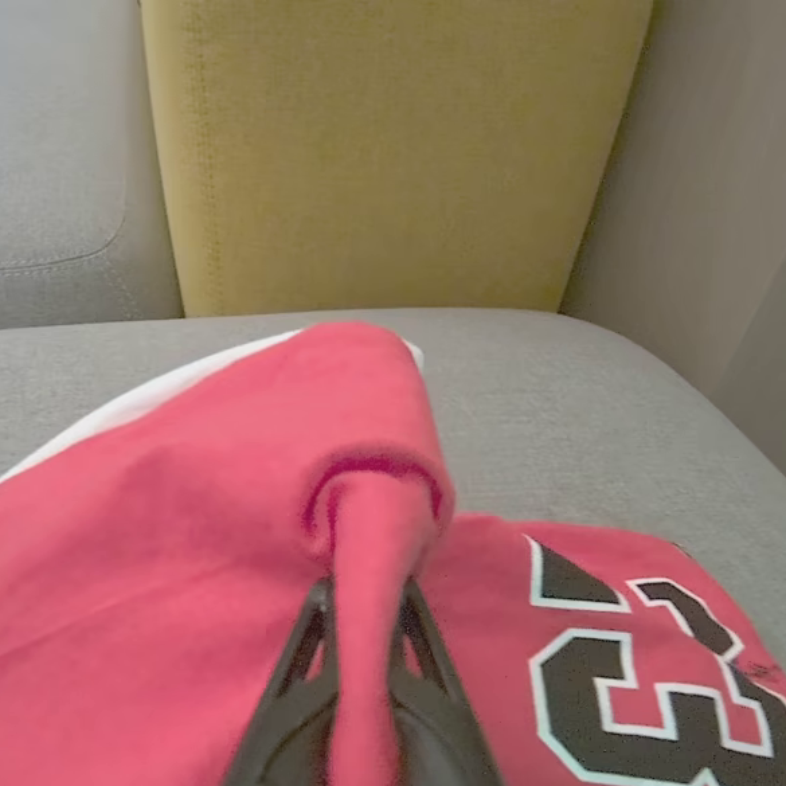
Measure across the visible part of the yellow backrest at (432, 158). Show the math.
Real span ≈ 30.9 cm
Endpoints: (159, 158), (610, 158)
Apparent span = 610 - 159 = 451 px
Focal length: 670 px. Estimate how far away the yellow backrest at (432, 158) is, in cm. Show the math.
Depth = focal length * real span / apparent span = 670 * 30.9 / 451 = 45.9 cm
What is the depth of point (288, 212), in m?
0.44
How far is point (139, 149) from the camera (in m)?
0.65
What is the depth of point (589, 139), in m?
0.45
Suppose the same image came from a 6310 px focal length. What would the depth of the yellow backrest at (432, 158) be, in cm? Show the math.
Depth = focal length * real span / apparent span = 6310 * 30.9 / 451 = 432.3 cm
